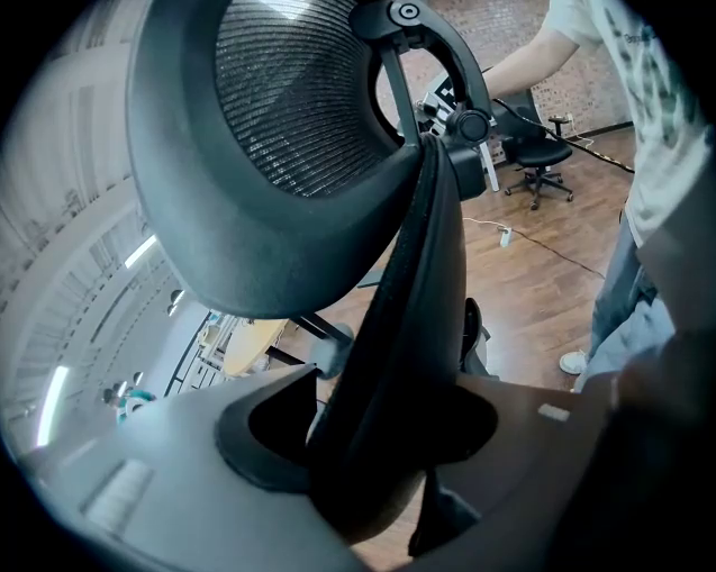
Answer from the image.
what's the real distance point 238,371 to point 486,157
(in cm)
Estimated: 266.1 cm.
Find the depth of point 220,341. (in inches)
The depth is 74.5 in.
